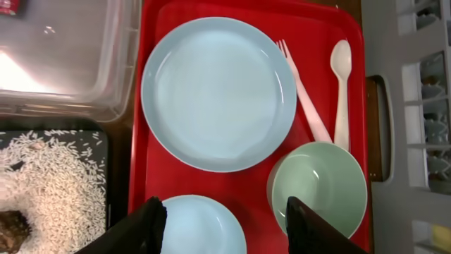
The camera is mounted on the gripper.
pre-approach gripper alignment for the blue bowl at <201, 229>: Left: 2.9 centimeters and down: 15.2 centimeters.
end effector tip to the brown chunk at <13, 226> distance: 24.9 centimeters.
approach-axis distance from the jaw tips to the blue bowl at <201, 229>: 11.6 centimeters.
